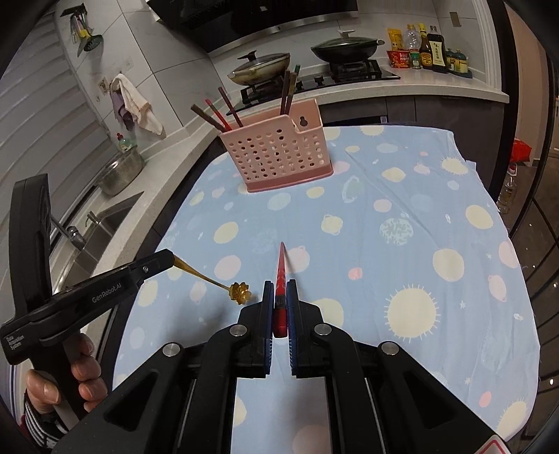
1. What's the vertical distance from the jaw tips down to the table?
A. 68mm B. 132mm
B.
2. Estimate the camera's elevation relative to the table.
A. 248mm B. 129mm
A.
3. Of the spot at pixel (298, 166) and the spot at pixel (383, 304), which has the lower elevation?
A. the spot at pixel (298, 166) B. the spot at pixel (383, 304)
B.
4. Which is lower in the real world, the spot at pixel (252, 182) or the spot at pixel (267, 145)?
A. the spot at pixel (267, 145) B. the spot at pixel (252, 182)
B.
